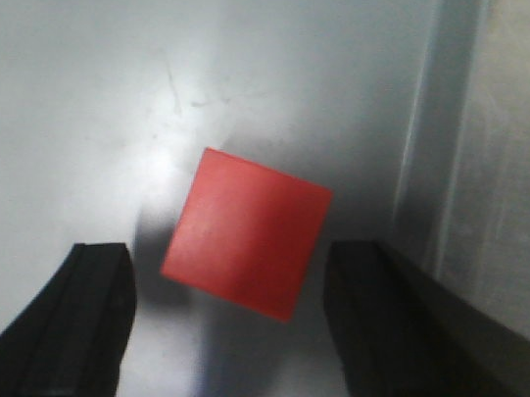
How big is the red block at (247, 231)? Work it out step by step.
True size: about 3.5 cm
Opposite edges: (223, 298), (270, 168)
Size in the image = sqrt((270 - 223)^2 + (298 - 168)^2) = 138 px
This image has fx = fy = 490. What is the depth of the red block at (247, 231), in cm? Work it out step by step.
Distance from the camera = focal length * true size / size in the image = 490 * 3.5 / 138 = 12.4 cm
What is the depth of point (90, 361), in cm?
7.8
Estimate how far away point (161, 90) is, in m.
0.166
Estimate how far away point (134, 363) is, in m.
0.160
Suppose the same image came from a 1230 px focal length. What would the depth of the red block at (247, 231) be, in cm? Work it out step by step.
Distance from the camera = focal length * true size / size in the image = 1230 * 3.5 / 138 = 31.2 cm
